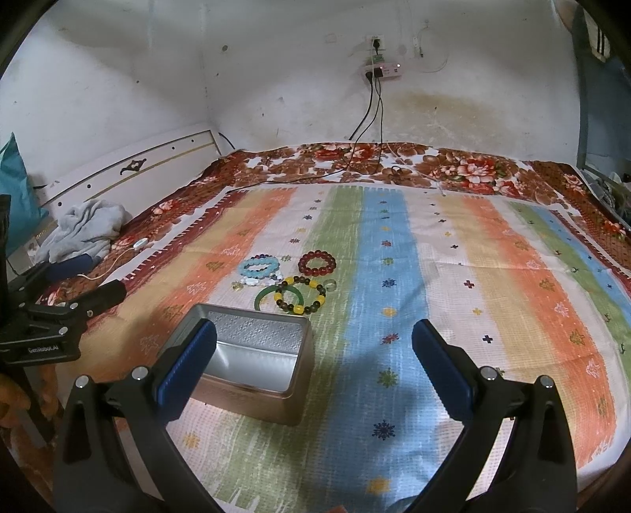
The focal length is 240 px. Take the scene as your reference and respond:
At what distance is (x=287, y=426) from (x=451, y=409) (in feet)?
0.618

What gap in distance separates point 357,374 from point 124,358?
326mm

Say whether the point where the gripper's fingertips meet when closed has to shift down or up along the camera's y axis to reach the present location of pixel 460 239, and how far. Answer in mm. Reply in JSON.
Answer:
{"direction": "up", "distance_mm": 70}

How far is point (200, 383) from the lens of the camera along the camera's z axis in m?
0.183

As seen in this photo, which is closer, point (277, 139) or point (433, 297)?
point (433, 297)

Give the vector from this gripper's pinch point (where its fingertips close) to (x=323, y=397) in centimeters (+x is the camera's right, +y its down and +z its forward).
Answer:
(0.7, 11.1, 9.2)

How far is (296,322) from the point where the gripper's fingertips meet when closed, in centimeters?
11.9

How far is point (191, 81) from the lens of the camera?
3.161ft

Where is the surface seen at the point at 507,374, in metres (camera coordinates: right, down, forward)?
(0.229, 0.142, 0.193)

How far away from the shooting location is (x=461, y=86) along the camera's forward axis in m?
0.752

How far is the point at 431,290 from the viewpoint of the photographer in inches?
13.42

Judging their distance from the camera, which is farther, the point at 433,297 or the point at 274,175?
the point at 274,175

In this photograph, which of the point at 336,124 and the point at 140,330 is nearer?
the point at 140,330

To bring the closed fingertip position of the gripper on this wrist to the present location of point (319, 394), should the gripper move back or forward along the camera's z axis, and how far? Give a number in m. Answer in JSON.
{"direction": "forward", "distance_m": 0.096}

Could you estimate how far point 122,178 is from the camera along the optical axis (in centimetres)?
71.8

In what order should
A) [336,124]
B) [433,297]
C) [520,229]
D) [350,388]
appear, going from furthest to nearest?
[336,124] → [520,229] → [433,297] → [350,388]

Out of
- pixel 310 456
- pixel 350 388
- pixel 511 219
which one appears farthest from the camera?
pixel 511 219

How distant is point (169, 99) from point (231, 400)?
1.338 metres

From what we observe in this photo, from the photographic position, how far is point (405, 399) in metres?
0.203

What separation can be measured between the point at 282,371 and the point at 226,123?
1.390 metres

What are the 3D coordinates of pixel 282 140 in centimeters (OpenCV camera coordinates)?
(-17.5, -61.5, 118.6)

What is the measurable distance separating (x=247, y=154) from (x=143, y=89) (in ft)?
2.277

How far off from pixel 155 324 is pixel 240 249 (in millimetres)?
245

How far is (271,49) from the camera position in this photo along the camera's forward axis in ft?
2.931

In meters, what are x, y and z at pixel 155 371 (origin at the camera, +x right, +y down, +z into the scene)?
(-0.056, 0.041, 0.064)

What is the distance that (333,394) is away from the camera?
223 mm

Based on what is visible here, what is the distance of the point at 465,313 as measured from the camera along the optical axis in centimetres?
29.2
